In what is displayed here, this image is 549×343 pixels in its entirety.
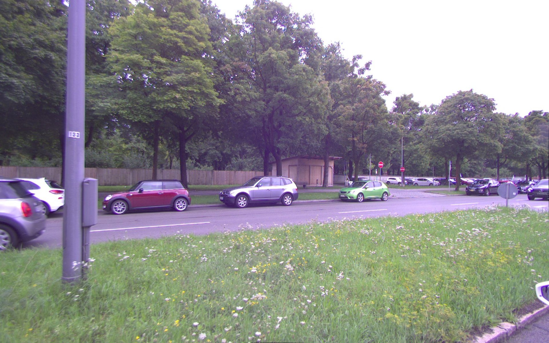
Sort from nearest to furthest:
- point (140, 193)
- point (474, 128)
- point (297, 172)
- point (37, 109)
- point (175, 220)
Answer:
point (175, 220) < point (140, 193) < point (37, 109) < point (474, 128) < point (297, 172)

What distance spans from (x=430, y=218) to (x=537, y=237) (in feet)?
8.38

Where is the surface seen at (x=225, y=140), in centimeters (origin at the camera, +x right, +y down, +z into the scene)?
(-522, -328, 2891)

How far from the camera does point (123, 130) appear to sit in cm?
2368

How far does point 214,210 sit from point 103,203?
4549 mm

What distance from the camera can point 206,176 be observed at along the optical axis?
3540 cm

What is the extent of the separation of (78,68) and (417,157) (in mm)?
82342

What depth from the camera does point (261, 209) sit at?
12454 mm

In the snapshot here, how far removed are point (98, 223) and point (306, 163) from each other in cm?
2943

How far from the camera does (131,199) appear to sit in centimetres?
1191

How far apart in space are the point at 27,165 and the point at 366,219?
105 feet

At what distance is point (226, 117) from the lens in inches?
884

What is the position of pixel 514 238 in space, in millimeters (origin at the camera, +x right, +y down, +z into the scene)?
(4465, 1177, 5289)

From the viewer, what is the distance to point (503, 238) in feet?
17.5

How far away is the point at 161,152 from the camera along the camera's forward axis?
5813cm

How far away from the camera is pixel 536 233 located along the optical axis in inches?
221

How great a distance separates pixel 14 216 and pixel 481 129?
39.5m

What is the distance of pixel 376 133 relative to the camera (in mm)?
22722

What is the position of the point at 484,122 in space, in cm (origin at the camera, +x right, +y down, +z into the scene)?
(2145, -506, 2903)

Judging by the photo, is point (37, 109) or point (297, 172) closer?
point (37, 109)

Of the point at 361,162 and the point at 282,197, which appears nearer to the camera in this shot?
the point at 282,197

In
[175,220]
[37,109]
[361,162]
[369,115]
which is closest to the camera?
[175,220]

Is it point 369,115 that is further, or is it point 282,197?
point 369,115
